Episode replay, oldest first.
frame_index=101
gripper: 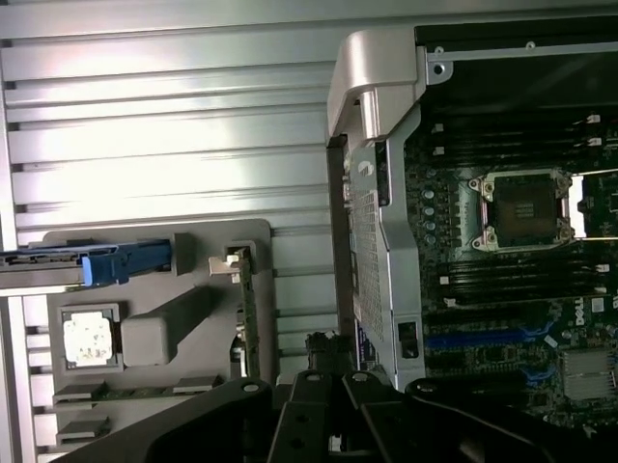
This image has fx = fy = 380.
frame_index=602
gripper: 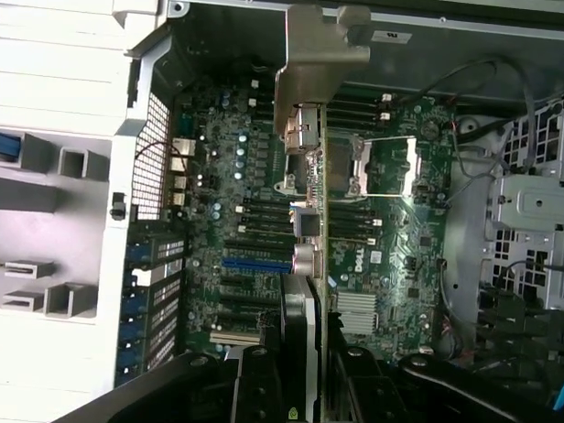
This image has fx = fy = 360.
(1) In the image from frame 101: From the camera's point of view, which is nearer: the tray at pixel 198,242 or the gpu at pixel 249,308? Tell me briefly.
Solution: The gpu is in front.
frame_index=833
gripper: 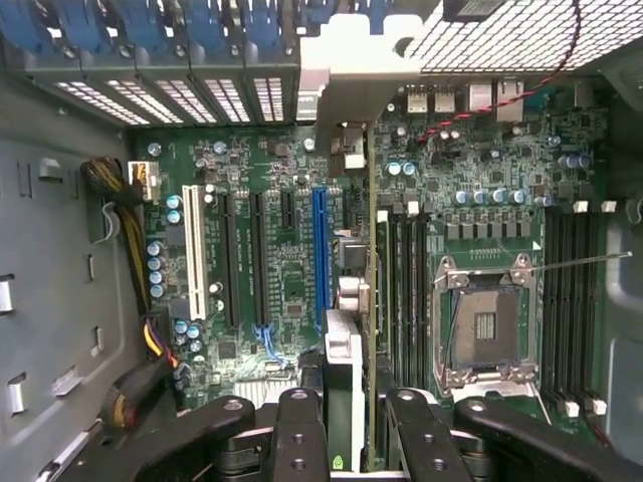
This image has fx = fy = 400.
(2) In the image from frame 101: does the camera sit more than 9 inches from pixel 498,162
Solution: yes
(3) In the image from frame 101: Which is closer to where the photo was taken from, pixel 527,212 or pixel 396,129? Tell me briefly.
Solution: Pixel 396,129, I think.
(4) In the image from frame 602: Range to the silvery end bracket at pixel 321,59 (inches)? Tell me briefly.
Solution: It's roughly 4.5 inches from the lens.
